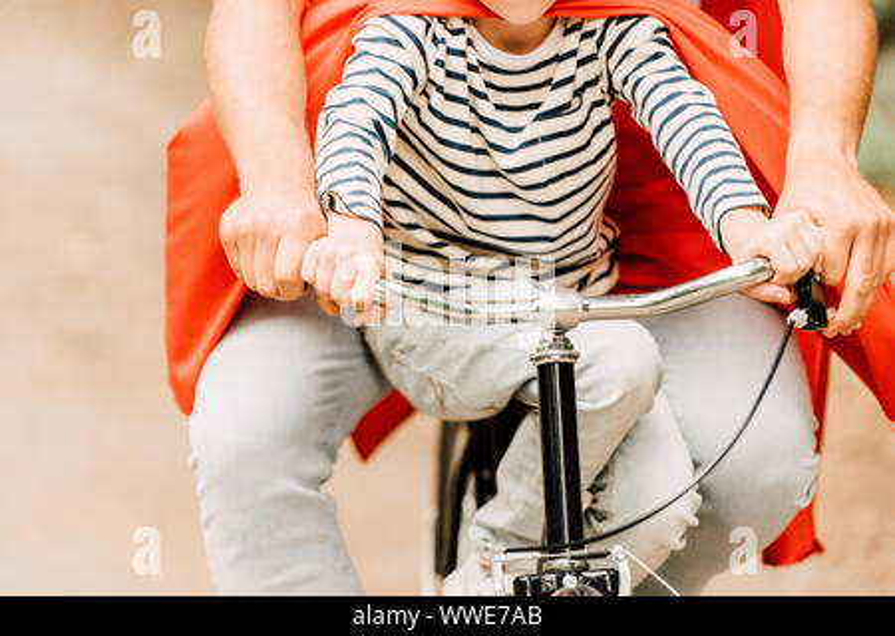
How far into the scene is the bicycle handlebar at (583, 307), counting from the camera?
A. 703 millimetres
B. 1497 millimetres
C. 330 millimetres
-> B
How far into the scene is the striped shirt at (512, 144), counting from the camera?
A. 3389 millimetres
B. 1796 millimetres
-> B
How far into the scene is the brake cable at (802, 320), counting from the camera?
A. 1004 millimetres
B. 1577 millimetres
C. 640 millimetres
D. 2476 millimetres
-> B
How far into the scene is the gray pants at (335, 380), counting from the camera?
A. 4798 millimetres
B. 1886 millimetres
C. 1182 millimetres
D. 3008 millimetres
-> B
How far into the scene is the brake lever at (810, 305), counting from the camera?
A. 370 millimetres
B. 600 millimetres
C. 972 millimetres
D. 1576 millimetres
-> D
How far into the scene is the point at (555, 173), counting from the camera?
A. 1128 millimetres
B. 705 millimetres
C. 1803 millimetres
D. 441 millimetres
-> C
